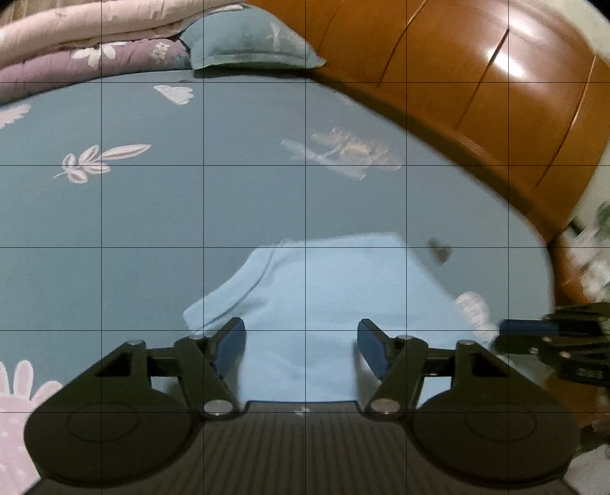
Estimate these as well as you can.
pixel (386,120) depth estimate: 70.7 centimeters
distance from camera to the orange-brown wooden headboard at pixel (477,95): 52.9 centimeters
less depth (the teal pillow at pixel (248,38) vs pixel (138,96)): Pixel (138,96)
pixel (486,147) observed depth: 56.5 centimeters
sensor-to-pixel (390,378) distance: 7.6 centimeters
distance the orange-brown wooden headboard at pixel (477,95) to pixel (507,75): 11.2 centimeters
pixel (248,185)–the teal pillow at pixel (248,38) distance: 58.4 centimeters
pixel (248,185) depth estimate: 29.2 centimeters
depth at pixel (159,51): 52.5 centimeters
